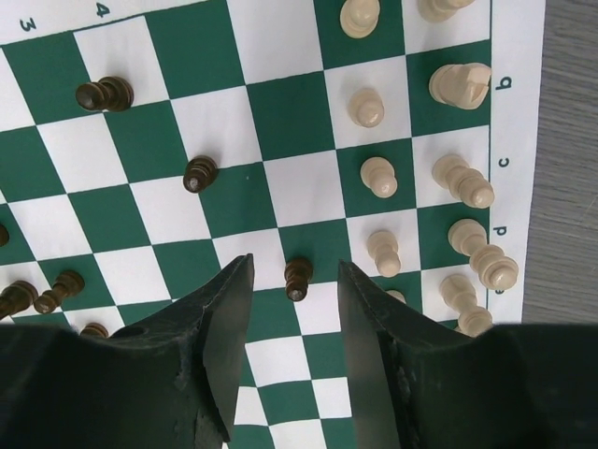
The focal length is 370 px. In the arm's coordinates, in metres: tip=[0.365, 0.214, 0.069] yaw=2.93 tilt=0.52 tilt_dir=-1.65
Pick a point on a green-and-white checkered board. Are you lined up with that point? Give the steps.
Green-and-white checkered board: pixel (246, 83)
Spot straight below the gripper: (302, 224)
Error right in the picture ≈ -0.027 m
Error up in the picture ≈ 0.071 m
Picture right, in the arm's axes = (cos(yaw), sin(yaw)) = (cos(2.93), sin(2.93)) = (-0.978, 0.210)
Picture up, in the arm's axes = (-sin(yaw), cos(yaw)) = (-0.210, -0.978)
Move = error right · picture right + error up · picture up = -0.027 · (-0.978, 0.210) + 0.071 · (-0.210, -0.978) = (0.011, -0.075) m
New position = tip + move = (0.365, 0.214) + (0.011, -0.075) = (0.376, 0.139) m
Length of the move = √(0.011² + (-0.075)²) = 0.076 m
Lined up (within 0.02 m)? 0.076 ≥ 0.02, so no
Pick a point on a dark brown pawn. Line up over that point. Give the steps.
Dark brown pawn: pixel (110, 94)
Spot straight below the gripper: (302, 224)
Error right in the picture ≈ -0.084 m
Error up in the picture ≈ 0.067 m
Picture right, in the arm's axes = (cos(yaw), sin(yaw)) = (cos(2.93), sin(2.93)) = (-0.978, 0.210)
Picture up, in the arm's axes = (-sin(yaw), cos(yaw)) = (-0.210, -0.978)
Move = error right · picture right + error up · picture up = -0.084 · (-0.978, 0.210) + 0.067 · (-0.210, -0.978) = (0.068, -0.083) m
New position = tip + move = (0.365, 0.214) + (0.068, -0.083) = (0.433, 0.131) m
Length of the move = √(0.068² + (-0.083)²) = 0.107 m
Lined up before moving (within 0.02 m)? 0.107 ≥ 0.02, so no
